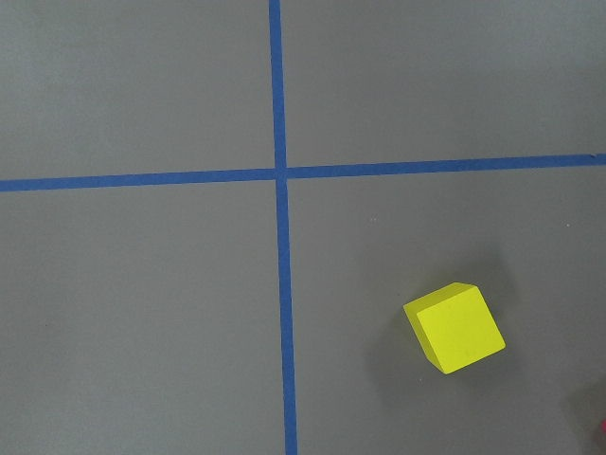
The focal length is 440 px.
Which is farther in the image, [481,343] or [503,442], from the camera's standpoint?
[503,442]

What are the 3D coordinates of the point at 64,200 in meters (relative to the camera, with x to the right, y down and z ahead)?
(-0.207, -0.025, 0.383)

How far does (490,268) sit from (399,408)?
14.0cm

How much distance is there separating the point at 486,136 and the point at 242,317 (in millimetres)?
259

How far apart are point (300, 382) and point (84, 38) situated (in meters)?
0.356

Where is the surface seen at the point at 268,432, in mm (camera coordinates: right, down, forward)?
(-29, 170, 368)

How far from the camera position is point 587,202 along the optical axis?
372 millimetres

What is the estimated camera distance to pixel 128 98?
0.386m

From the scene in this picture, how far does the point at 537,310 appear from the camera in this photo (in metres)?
0.368

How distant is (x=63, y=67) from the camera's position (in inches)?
15.32

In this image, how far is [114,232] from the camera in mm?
380

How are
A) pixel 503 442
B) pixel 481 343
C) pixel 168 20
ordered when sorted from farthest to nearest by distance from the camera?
pixel 168 20 > pixel 503 442 > pixel 481 343

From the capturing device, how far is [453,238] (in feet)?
1.224

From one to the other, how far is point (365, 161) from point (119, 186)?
21.5cm

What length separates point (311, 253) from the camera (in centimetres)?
37.5

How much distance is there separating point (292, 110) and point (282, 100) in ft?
0.039

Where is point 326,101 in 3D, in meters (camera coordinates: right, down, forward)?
(0.020, -0.111, 0.382)

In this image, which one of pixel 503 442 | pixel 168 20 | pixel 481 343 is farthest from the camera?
pixel 168 20

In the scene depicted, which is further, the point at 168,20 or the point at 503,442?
the point at 168,20

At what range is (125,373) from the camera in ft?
1.224

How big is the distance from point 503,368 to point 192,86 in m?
0.358

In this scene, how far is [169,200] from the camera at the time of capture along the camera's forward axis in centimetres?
38.1

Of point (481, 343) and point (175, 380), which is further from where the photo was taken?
point (175, 380)
